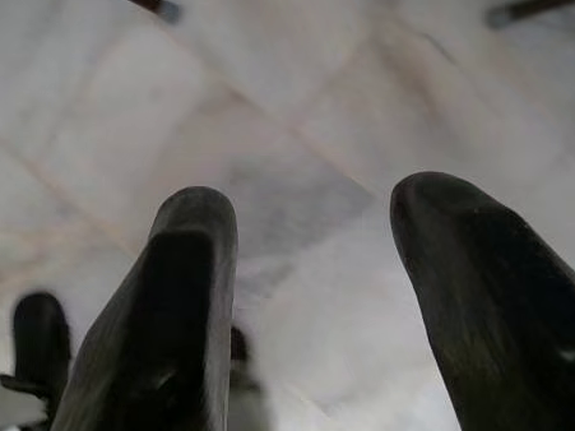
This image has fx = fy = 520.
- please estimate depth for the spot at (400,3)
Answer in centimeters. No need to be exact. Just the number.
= 68
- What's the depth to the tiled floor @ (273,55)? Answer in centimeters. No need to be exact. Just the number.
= 68
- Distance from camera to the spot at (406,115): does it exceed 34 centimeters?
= yes
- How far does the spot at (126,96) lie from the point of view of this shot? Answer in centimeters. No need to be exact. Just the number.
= 69
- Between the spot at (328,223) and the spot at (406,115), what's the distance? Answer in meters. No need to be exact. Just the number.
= 0.17
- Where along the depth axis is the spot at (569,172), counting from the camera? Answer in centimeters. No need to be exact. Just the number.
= 66
